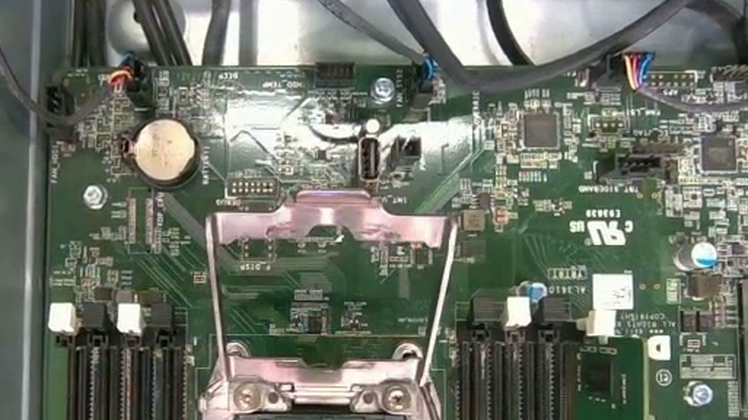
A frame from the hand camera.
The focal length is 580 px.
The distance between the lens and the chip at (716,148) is 18.6 centimeters.
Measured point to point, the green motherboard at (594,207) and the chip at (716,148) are 4.5 centimeters apart.
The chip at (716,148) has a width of 1.2 centimeters.
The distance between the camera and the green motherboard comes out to 18.7 centimeters.
